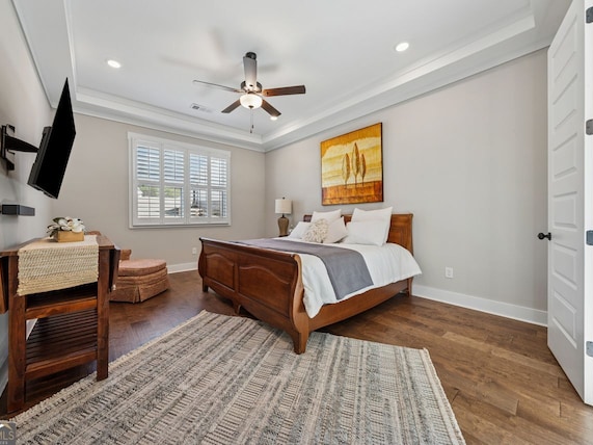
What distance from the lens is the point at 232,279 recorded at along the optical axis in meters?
2.70

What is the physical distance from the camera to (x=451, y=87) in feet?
10.1

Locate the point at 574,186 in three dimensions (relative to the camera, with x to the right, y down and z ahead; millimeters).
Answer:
(1666, -216, 1608)

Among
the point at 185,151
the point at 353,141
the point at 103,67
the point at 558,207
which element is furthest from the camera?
the point at 185,151

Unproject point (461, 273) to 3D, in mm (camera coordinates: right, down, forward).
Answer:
(1894, 594, 3011)

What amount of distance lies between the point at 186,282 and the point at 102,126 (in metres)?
2.85

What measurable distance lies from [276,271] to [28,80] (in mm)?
2761

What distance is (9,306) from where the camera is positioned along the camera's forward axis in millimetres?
1198

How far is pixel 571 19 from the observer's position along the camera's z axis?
165cm

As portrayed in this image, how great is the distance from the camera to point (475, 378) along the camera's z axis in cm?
166

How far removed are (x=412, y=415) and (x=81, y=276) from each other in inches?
76.6

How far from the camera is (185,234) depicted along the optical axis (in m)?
4.75

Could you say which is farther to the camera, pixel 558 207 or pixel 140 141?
pixel 140 141

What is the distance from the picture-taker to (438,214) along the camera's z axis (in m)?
3.19

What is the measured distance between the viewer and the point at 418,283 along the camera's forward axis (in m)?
3.37

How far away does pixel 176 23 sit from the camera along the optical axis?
2320 millimetres

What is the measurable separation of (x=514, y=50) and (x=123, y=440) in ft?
14.0

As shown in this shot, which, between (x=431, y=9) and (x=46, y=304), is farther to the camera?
(x=431, y=9)

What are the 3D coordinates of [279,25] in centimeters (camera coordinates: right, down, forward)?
(-17, -188, 239)

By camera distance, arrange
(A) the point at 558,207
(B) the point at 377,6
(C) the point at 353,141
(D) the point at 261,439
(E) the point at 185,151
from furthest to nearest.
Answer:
1. (E) the point at 185,151
2. (C) the point at 353,141
3. (B) the point at 377,6
4. (A) the point at 558,207
5. (D) the point at 261,439

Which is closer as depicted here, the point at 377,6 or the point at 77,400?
the point at 77,400

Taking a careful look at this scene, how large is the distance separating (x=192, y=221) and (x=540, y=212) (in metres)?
4.96

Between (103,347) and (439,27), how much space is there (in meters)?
3.83
